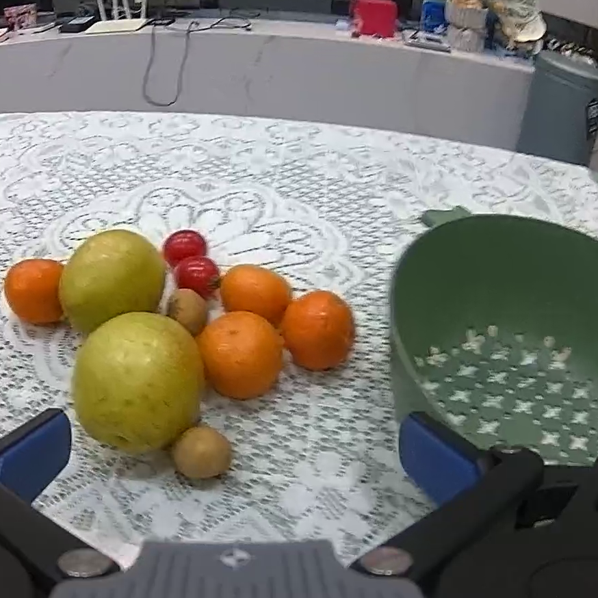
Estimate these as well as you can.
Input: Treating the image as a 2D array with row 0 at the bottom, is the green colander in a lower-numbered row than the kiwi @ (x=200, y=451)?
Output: No
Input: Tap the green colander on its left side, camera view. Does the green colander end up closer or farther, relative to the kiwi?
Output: Farther
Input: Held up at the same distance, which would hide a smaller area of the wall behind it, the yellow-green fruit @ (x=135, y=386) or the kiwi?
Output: The kiwi
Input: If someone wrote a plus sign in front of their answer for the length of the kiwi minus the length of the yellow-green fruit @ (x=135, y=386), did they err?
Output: Yes
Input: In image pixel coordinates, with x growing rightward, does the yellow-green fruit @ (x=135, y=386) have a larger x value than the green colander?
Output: No
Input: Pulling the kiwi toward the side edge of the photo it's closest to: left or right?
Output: Left
